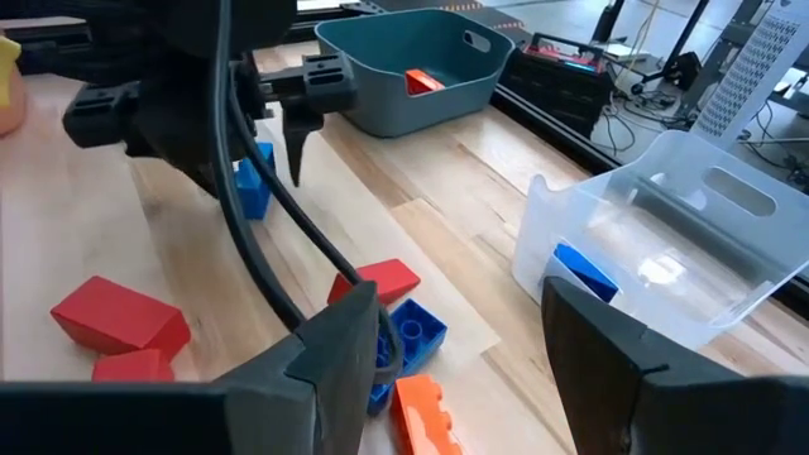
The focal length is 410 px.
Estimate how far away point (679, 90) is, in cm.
288.1
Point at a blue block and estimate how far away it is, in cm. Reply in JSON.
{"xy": [422, 330], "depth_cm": 25.6}
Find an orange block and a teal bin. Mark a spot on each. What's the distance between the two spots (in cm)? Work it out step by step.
Orange block: pixel (422, 422), depth ≈ 20.1 cm
Teal bin: pixel (427, 39), depth ≈ 54.1 cm
Offset across the image ≈ 34.6 cm
Depth offset = 54.1 − 20.1 = 34.0 cm
Distance = √(offset across the image² + depth offset²) = √(34.6² + 34.0²) = 48.5 cm
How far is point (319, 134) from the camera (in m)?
0.432
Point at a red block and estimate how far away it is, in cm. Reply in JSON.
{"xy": [114, 320], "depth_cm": 22.2}
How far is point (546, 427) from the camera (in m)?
0.237
